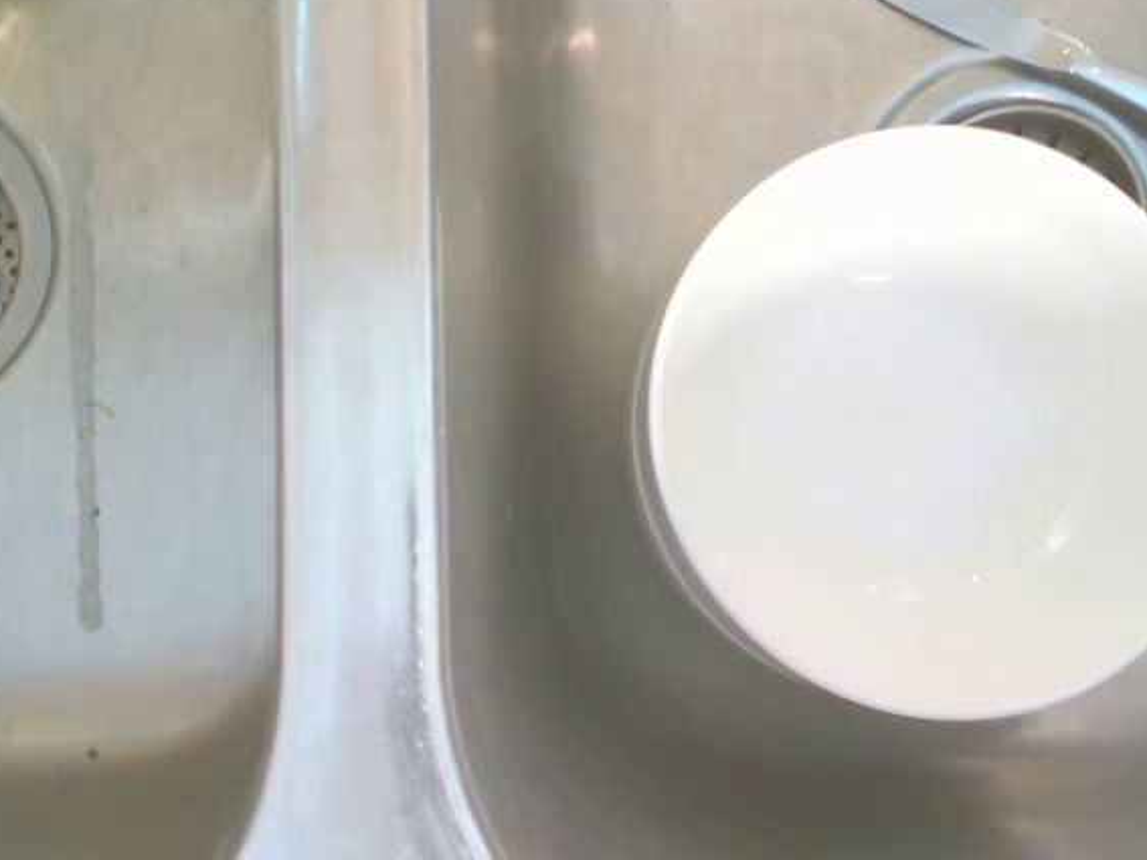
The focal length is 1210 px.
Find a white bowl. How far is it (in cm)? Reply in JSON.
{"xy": [933, 419], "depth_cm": 31.3}
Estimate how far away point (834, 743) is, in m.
0.399
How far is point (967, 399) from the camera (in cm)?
31.3
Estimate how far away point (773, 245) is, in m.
0.307
